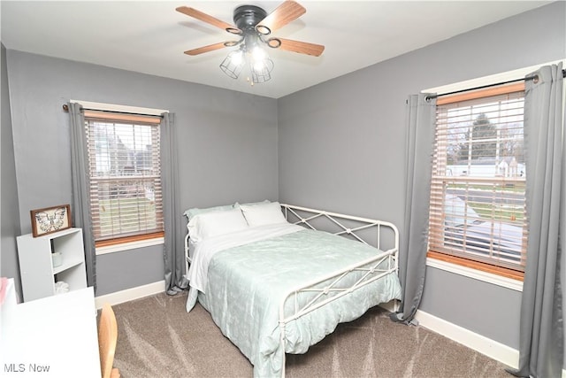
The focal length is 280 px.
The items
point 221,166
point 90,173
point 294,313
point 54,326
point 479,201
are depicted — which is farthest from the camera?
point 221,166

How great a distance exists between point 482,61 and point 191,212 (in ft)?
10.1

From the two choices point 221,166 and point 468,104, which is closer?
point 468,104

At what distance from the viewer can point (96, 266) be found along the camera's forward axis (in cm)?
281

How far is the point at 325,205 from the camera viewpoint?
339cm

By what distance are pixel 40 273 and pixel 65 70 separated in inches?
71.2

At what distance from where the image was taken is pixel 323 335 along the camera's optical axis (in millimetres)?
1889

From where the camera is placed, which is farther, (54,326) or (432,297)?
(432,297)

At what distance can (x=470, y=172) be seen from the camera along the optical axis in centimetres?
220

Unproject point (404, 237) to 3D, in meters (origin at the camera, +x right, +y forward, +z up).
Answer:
(1.10, 2.50, -0.44)

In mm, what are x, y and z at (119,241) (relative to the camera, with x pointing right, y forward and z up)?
(-1729, 2932, -553)

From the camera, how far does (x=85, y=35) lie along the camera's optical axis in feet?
6.92

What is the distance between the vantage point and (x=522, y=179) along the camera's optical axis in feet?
6.38

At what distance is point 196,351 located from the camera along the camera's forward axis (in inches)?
85.6

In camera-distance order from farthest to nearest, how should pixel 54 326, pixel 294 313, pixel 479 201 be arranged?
1. pixel 479 201
2. pixel 294 313
3. pixel 54 326

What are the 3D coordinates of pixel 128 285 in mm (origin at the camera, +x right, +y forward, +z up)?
(-1669, 2992, -1043)

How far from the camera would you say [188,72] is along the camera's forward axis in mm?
2936

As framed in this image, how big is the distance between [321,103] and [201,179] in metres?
1.73

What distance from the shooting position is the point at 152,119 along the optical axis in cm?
299

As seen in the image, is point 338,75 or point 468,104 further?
point 338,75

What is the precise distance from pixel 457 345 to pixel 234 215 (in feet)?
7.97

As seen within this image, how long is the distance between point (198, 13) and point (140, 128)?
1.96 m

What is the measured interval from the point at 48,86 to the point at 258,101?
226 centimetres
